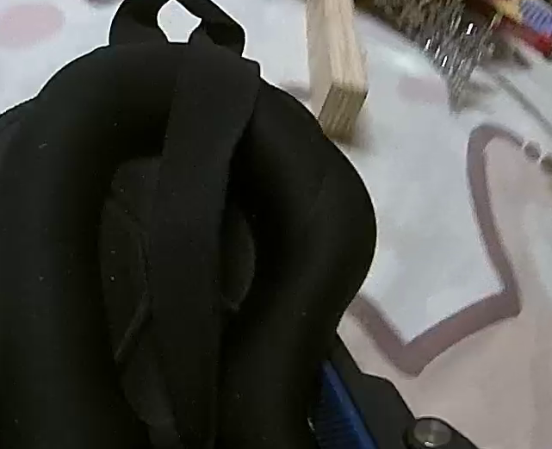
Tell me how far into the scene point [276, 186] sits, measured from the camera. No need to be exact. About 0.12 m
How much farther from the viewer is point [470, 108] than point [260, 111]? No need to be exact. About 0.17 m
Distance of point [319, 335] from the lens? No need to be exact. About 0.10 m
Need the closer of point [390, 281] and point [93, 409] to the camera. Point [93, 409]
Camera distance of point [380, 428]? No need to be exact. About 0.09 m
